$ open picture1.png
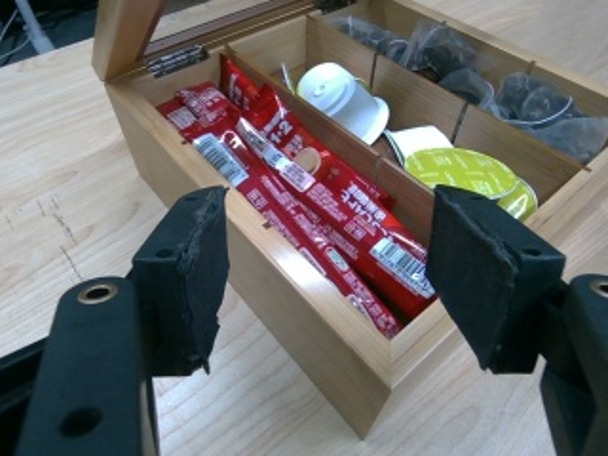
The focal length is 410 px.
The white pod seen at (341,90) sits 23.5 centimetres from the camera.
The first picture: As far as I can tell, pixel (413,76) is 25.2 centimetres from the camera.
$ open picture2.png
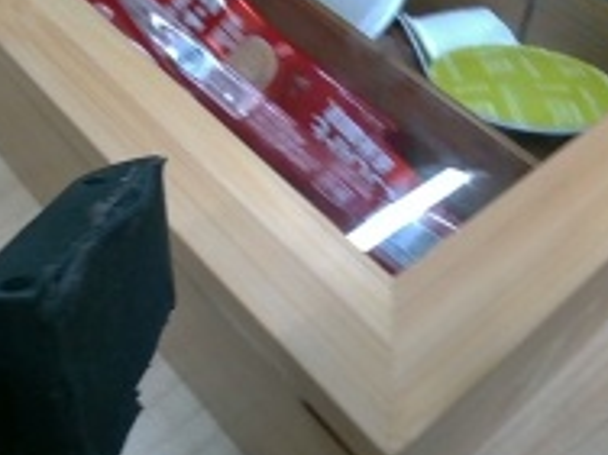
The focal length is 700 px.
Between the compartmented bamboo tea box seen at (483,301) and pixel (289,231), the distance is 4.0 centimetres.
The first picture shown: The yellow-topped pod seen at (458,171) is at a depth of 20.0 centimetres.
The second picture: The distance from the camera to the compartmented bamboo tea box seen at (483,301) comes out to 13.2 centimetres.
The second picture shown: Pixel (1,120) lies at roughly 22.4 centimetres from the camera.
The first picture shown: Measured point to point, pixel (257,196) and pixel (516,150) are 14.0 centimetres apart.
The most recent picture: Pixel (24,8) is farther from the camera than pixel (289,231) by 4.3 centimetres.
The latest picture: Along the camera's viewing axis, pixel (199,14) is 20.1 centimetres out.
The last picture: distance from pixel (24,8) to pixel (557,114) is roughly 13.8 centimetres
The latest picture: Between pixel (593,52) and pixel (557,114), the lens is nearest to pixel (557,114).
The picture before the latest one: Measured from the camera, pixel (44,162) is 30.3 centimetres away.
